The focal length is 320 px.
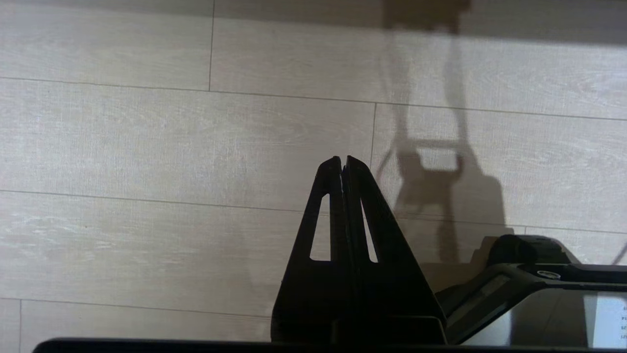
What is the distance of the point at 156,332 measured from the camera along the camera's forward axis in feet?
1.922

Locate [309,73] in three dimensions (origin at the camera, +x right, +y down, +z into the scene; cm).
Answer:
(-1.2, -18.0, 54.9)

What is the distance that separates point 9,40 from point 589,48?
0.993m

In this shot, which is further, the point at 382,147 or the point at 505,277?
the point at 382,147

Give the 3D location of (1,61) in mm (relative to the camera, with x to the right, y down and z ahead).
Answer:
(-550, -205, 554)

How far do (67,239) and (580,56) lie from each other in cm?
95.6

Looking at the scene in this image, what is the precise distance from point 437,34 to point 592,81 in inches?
10.92

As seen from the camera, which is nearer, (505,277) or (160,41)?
(505,277)

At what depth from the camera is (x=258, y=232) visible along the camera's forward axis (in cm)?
56.8

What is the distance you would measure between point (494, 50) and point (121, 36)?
0.638 metres

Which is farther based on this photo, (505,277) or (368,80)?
(368,80)

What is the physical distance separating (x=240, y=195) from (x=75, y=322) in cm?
39.6

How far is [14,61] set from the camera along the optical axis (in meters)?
0.554

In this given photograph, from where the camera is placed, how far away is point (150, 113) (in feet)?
1.828

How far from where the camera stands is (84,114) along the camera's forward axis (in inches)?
22.03

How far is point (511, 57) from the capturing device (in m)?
0.542

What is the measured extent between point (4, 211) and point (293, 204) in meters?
0.529

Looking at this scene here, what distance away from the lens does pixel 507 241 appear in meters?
0.502

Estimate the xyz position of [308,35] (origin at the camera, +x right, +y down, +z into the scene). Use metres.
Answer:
(-0.013, -0.245, 0.544)

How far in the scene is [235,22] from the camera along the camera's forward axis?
0.544 metres

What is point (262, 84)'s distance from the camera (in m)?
0.551
